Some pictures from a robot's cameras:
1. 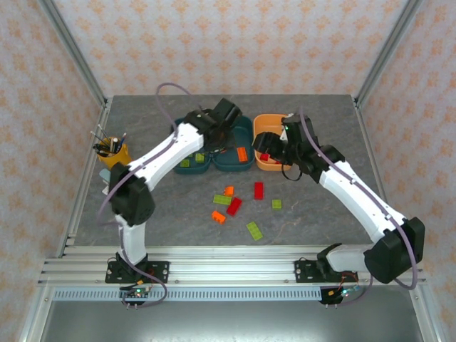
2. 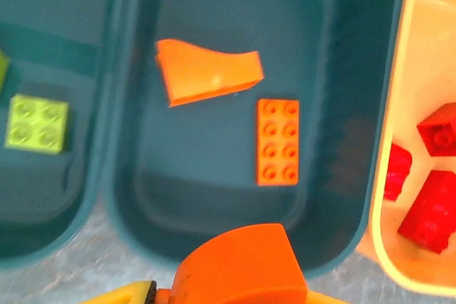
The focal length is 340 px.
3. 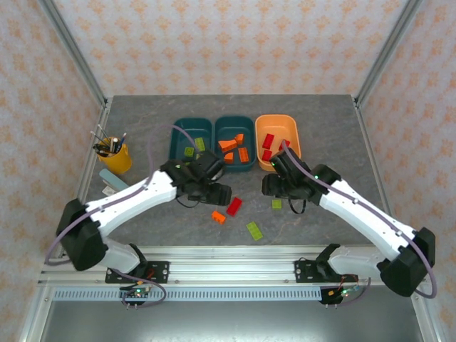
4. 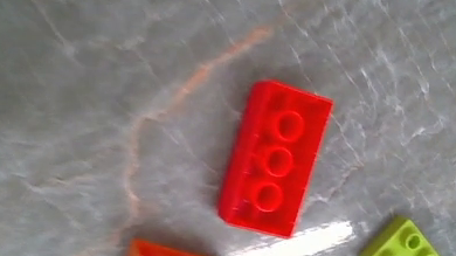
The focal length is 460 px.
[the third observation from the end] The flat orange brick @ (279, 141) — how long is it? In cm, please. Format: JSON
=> {"value_cm": 6.5}
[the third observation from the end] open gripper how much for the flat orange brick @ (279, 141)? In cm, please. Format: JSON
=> {"value_cm": 3.3}
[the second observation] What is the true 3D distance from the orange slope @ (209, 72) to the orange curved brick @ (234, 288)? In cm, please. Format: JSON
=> {"value_cm": 17.8}
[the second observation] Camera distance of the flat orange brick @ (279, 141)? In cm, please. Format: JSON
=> {"value_cm": 25.7}
